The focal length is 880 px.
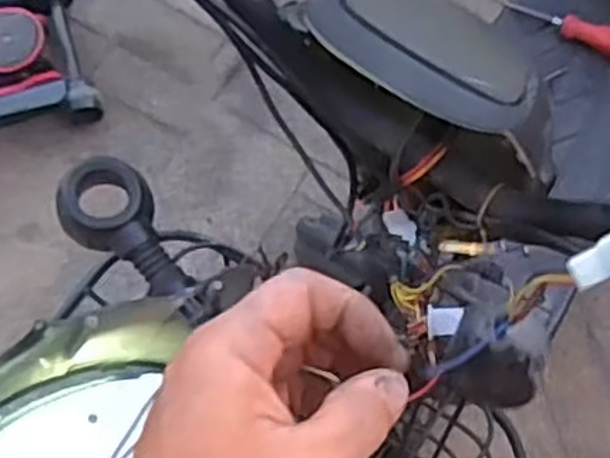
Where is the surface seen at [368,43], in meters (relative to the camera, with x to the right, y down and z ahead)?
(0.033, -0.090, 0.437)

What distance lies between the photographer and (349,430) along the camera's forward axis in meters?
0.293

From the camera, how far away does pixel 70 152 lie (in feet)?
4.720

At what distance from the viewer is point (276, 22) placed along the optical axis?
0.492m

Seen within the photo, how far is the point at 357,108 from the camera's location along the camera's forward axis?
0.498 metres

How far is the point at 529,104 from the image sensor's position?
43.0 cm

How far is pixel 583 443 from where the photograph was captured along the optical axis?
118.4cm

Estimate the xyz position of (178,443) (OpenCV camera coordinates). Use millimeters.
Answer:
(-38, 68, 286)

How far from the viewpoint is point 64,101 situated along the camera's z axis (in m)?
1.430

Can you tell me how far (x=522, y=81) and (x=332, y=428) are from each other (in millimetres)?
227

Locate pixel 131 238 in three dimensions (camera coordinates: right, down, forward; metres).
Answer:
(-0.094, 0.006, 0.525)

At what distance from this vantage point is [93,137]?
1.457 metres

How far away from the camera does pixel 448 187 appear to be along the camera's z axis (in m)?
0.488
